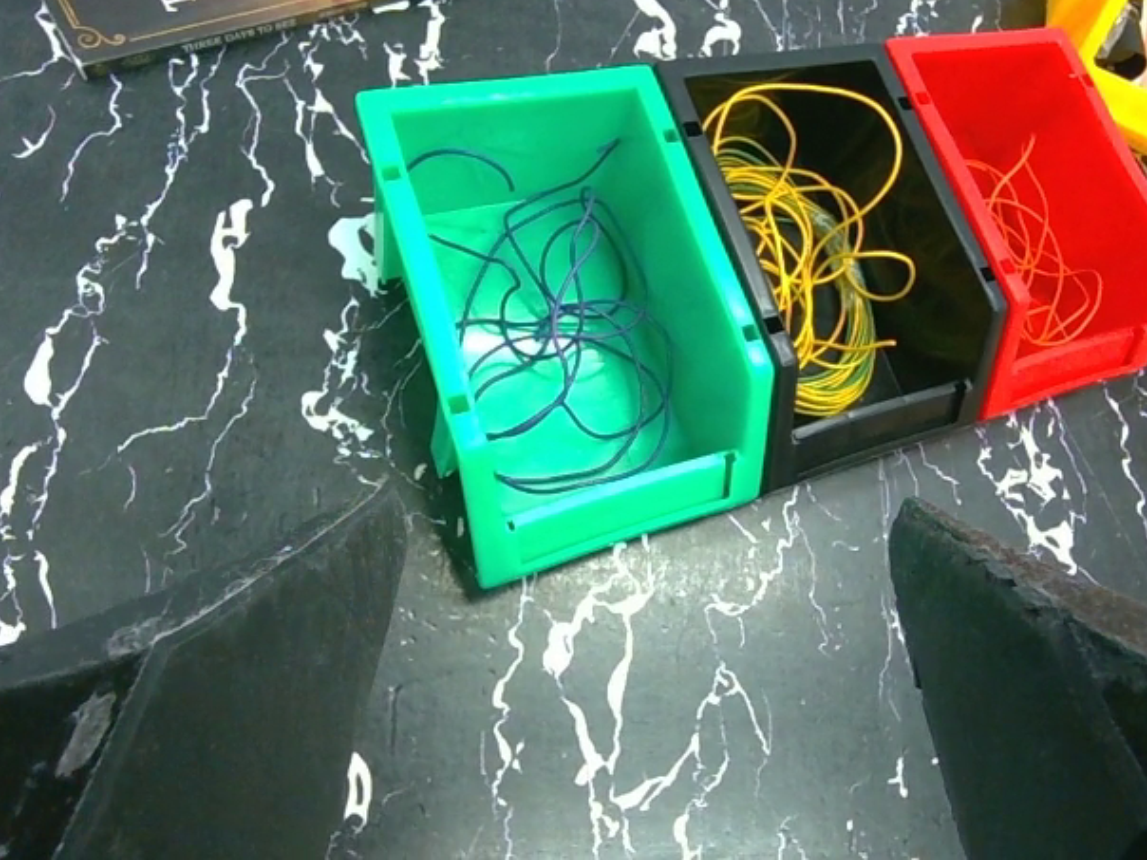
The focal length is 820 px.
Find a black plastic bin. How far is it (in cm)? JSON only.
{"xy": [944, 319], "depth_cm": 37.6}
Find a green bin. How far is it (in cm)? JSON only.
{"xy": [481, 147], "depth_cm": 33.4}
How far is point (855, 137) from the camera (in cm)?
39.3
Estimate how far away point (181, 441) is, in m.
0.317
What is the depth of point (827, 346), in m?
0.381
